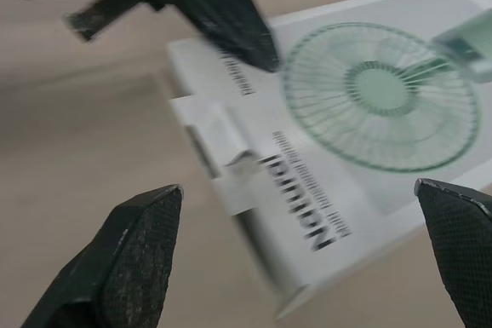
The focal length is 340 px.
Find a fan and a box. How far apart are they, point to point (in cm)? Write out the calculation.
Fan: at (371, 89), depth ≈ 18.9 cm
Box: at (315, 156), depth ≈ 16.3 cm
Gap in the image plane ≈ 5.2 cm
Depth gap = 18.9 − 16.3 = 2.6 cm
Total distance = √(gap in the image plane² + depth gap²) = √(5.2² + 2.6²) = 5.8 cm
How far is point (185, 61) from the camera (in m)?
0.186
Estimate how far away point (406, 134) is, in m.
0.175
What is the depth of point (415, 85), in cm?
19.4
